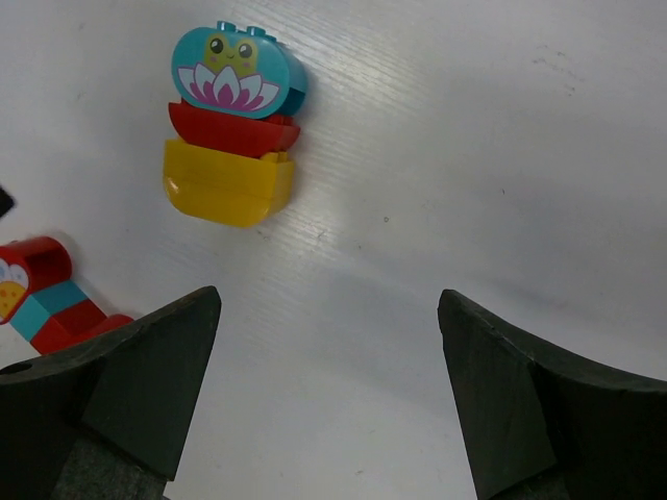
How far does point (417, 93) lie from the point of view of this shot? 21.3cm
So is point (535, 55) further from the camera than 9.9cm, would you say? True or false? true
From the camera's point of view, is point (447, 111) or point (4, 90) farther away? point (4, 90)
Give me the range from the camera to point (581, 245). 21.6cm
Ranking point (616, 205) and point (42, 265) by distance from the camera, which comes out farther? point (42, 265)
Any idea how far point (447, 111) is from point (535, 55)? 4.8cm
